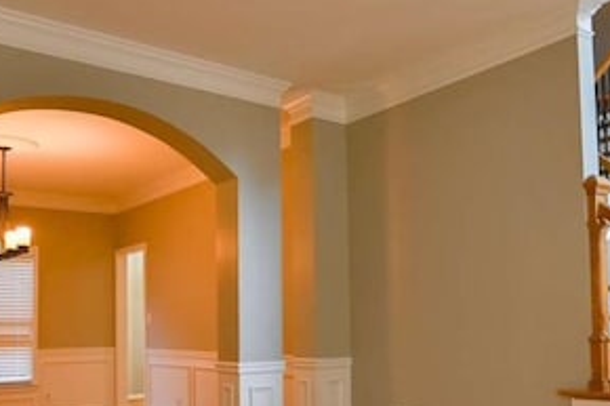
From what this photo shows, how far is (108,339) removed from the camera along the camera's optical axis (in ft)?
27.0

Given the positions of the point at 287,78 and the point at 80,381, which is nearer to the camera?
the point at 287,78

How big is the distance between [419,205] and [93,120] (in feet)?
8.80

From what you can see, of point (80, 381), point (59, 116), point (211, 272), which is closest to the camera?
point (59, 116)

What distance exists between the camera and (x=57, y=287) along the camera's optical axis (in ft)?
26.4

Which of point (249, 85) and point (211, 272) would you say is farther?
point (211, 272)

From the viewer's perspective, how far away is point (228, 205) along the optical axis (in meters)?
4.56

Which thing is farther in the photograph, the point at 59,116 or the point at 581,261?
the point at 59,116

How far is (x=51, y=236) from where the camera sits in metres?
8.12

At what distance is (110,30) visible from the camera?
12.9 ft

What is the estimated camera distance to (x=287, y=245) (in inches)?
234

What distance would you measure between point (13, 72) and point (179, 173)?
11.3 feet

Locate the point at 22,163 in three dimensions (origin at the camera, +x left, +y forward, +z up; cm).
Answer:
(273, 667, 36)

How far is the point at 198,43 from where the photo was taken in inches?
162

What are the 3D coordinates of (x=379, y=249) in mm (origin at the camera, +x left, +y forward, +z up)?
(-521, 4735, -335)

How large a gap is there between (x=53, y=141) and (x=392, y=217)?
10.2 ft

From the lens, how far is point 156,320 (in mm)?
7608

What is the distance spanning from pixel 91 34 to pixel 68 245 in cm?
482

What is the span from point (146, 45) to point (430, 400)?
2773mm

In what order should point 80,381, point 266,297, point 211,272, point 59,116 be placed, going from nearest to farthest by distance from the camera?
1. point 266,297
2. point 59,116
3. point 211,272
4. point 80,381

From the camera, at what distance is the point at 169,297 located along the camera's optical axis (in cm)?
740

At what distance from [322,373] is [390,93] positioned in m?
1.99

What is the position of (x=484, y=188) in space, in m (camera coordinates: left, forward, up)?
(-1.07, 4.10, 0.07)
